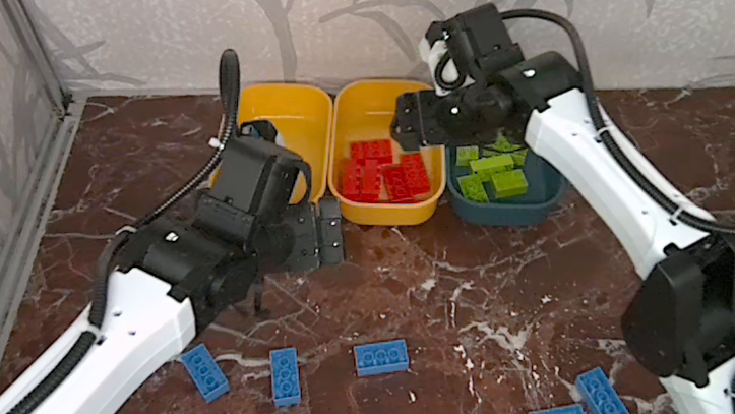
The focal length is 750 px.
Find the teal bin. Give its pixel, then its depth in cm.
(526, 211), 107.7 cm
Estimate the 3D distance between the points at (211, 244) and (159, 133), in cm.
67.6
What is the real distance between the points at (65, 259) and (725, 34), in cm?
105.4
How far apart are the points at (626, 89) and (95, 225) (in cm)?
86.5
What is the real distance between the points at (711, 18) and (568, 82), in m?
0.605
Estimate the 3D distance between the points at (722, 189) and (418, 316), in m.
0.503
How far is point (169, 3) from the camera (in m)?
1.139
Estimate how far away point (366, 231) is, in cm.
106.4
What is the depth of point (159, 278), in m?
0.530
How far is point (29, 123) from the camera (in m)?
1.210
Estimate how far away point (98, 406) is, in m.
0.474
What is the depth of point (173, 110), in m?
1.218
